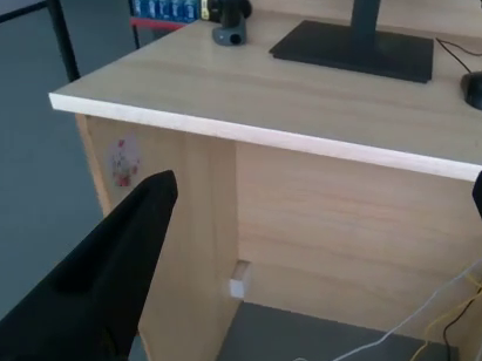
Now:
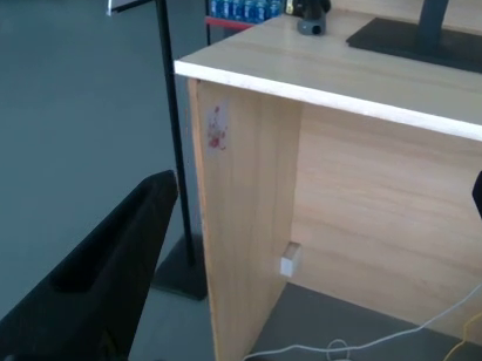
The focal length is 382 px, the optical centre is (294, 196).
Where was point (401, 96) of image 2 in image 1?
[335, 122]
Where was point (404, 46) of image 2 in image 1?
[336, 55]
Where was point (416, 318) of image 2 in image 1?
[379, 325]
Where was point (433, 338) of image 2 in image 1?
[397, 344]
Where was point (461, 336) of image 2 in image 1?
[423, 338]
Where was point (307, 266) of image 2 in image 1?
[259, 283]
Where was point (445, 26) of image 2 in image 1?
[379, 27]
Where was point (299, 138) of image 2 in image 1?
[236, 153]
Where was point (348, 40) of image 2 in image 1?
[272, 50]
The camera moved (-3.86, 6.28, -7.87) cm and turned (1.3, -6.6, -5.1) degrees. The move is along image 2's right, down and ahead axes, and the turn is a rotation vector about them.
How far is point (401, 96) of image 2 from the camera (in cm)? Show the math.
Same point in image 1: (335, 122)
Lens distortion: small
Without the rotation = (335, 122) rotated by (-1.3, 6.6, 5.1) degrees = (386, 136)
Shift in y = 136 - 96 = 40 px
Pixels from centre = 136 - 196 = -60 px
Depth = (focal length × move down - pixels from centre × move ahead) / shift = (382 × 6.28 - (-60) × (-7.87)) / 40 = (2398.96 - 472.2) / 40 = 1926.76 / 40 = 48.2 cm
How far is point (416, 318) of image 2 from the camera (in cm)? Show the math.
Same point in image 1: (379, 325)
Lens distortion: small
Without the rotation = (379, 325) rotated by (-1.3, 6.6, 5.1) degrees = (415, 348)
Shift in y = 348 - 318 = 30 px
Pixels from centre = 348 - 196 = 152 px
Depth = (focal length × move down - pixels from centre × move ahead) / shift = (382 × 6.28 - 152 × (-7.87)) / 30 = (2398.96 - (-1196.24)) / 30 = 3595.2 / 30 = 119.8 cm
